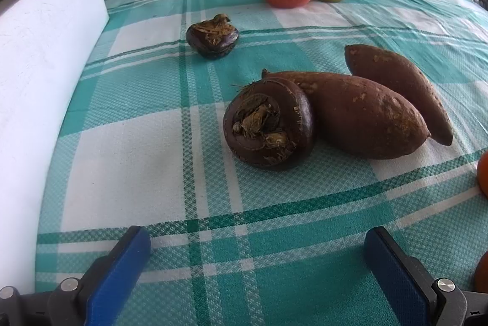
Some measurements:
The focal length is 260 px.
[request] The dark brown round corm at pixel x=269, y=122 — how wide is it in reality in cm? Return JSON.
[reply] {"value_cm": 4.4}
